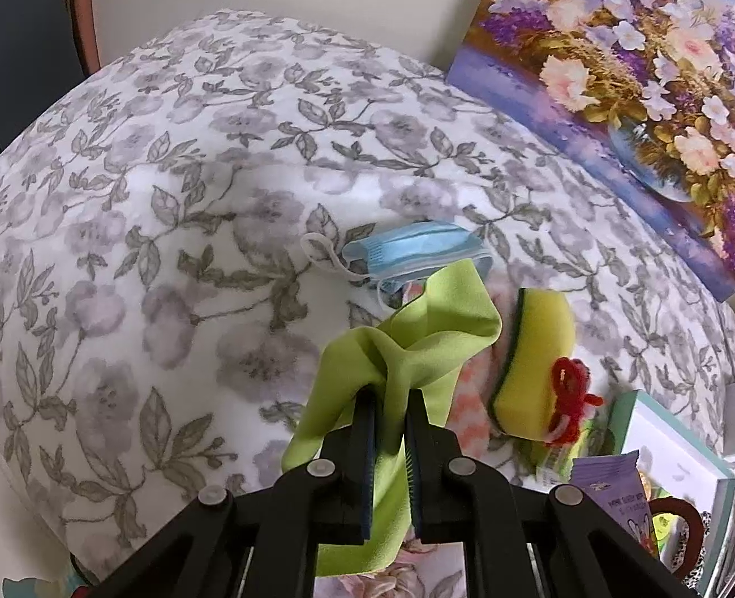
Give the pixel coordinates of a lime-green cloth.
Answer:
(420, 330)

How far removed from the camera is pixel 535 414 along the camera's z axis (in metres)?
0.187

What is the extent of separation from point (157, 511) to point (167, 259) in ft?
0.619

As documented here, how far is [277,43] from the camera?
416mm

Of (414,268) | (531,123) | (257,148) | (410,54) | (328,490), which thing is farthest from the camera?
(410,54)

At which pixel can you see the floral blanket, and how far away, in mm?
(159, 177), 274 mm

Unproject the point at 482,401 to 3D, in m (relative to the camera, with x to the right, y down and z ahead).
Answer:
(0.065, 0.058, 0.184)

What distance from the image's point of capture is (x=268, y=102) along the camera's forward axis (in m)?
0.346

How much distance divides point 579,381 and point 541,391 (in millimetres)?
25

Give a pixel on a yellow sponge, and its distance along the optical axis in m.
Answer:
[538,358], 0.195 m

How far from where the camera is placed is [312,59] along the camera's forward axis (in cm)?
40.1

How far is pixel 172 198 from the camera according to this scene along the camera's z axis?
0.268m

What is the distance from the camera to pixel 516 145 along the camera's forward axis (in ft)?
1.272

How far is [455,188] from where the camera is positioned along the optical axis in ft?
1.021

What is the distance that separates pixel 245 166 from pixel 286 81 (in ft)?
0.563

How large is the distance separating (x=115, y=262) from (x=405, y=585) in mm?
331

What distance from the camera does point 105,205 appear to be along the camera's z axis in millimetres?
255

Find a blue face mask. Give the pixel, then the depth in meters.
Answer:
[414, 251], 0.243 meters

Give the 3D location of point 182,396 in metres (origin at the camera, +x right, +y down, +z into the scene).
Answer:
(-0.127, 0.065, 0.206)

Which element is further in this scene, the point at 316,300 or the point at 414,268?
the point at 316,300

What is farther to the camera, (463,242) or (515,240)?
(515,240)
